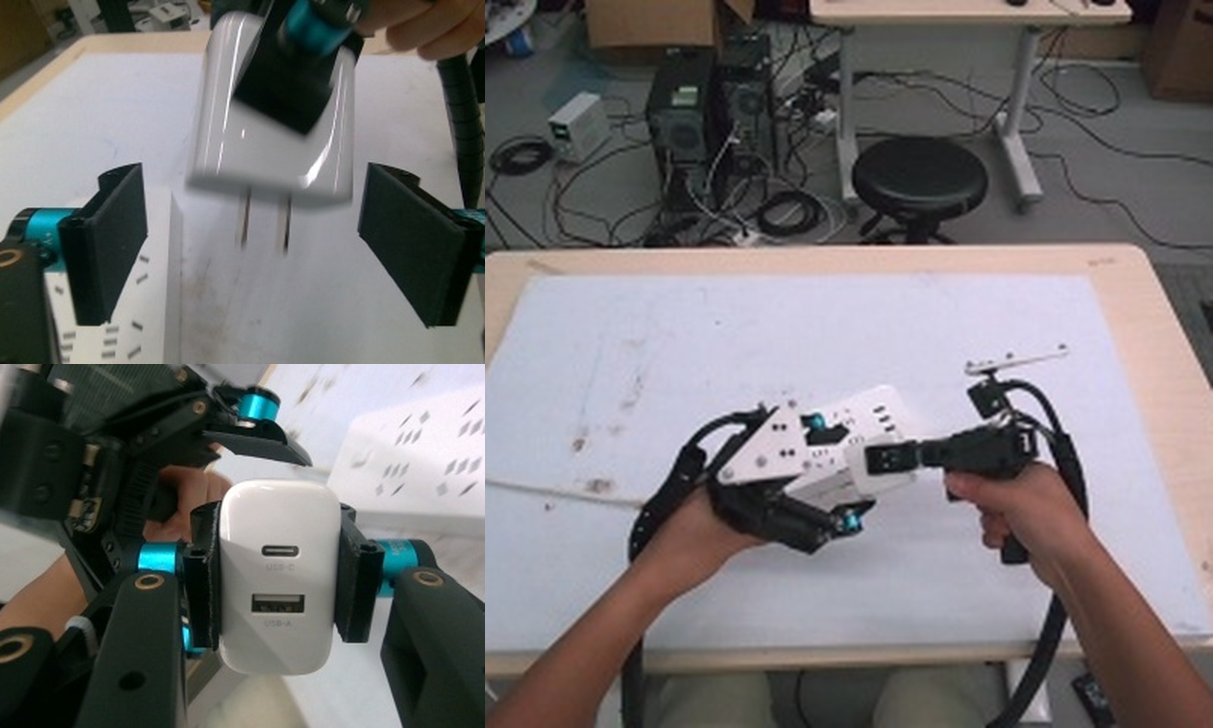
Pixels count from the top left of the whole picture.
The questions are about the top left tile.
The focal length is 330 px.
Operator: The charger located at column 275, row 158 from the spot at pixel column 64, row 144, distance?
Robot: 33.4 centimeters
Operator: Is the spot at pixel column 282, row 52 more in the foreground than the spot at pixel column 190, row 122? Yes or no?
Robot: yes
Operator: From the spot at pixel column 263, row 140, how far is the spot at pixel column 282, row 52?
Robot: 2.5 centimeters
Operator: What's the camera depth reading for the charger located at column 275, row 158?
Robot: 9.5 centimeters
